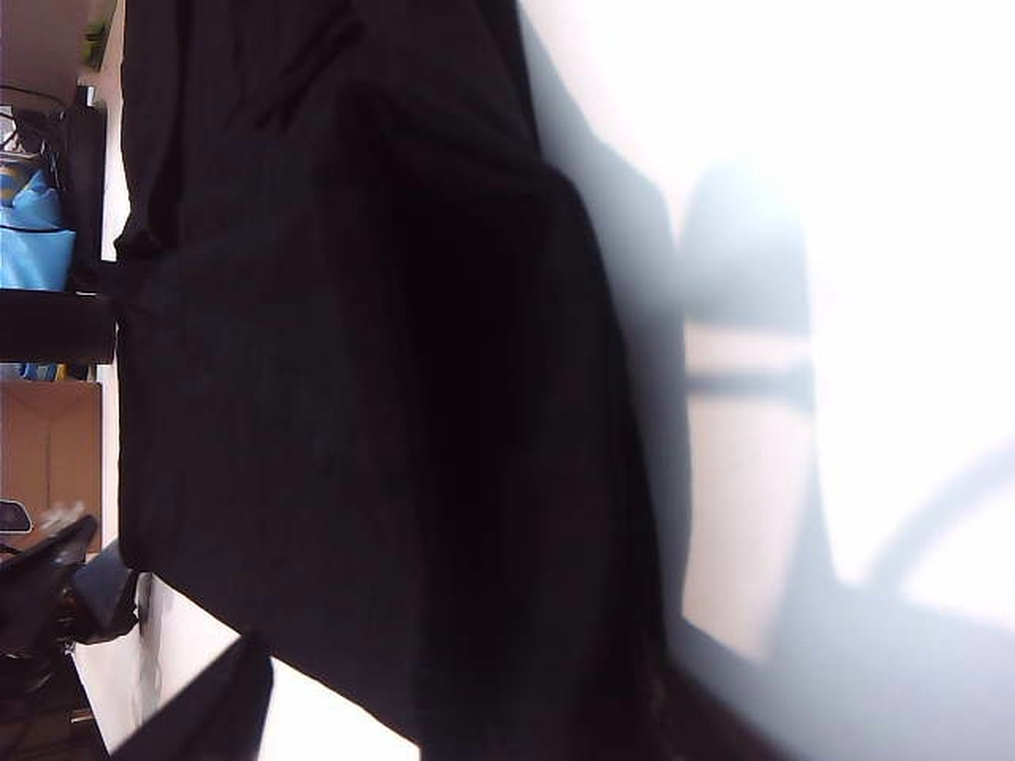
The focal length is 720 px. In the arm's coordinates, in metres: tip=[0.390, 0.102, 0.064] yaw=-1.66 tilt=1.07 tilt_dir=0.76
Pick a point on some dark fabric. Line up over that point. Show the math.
Dark fabric: at (302, 238)
Spot straight below the gripper: (607, 628)
Error right in the picture ≈ -0.139 m
Error up in the picture ≈ 0.089 m
Picture right, in the arm's axes = (cos(yaw), sin(yaw)) = (cos(-1.66), sin(-1.66)) = (-0.089, -0.996)
Picture up, in the arm's axes = (-sin(yaw), cos(yaw)) = (0.996, -0.089)
Move = error right * picture right + error up * picture up = -0.139 * (-0.089, -0.996) + 0.089 * (0.996, -0.089) = (0.101, 0.131) m
New position = tip + move = (0.390, 0.102) + (0.101, 0.131) = (0.491, 0.233) m
Distance to move = sqrt(0.101^2 + 0.131^2) = 0.165 m
Lined up already (within 0.02 m)? 0.165 >= 0.02, so no
